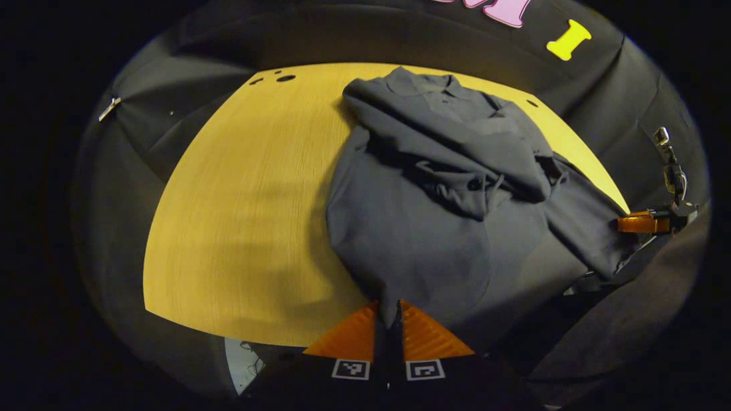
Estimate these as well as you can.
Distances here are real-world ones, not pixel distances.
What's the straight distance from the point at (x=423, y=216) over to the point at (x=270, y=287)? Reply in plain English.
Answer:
The Euclidean distance from the point at (x=423, y=216) to the point at (x=270, y=287) measures 181 millimetres.
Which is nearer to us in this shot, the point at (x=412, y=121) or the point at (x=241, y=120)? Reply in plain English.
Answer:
Between the point at (x=412, y=121) and the point at (x=241, y=120), the one more in the foreground is the point at (x=412, y=121).
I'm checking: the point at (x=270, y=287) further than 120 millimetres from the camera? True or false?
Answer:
true
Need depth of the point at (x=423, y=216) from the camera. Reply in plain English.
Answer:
The distance between the lens and the point at (x=423, y=216) is 223 millimetres.
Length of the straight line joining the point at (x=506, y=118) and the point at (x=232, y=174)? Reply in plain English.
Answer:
The point at (x=506, y=118) and the point at (x=232, y=174) sit about 501 millimetres from each other.
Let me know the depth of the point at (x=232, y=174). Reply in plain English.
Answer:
The range from the camera to the point at (x=232, y=174) is 272 millimetres.
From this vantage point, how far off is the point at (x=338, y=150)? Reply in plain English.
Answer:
From the viewpoint of this photo, the point at (x=338, y=150) is 295 millimetres away.
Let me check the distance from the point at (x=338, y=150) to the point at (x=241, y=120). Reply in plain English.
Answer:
The real-world distance between the point at (x=338, y=150) and the point at (x=241, y=120) is approximately 254 millimetres.
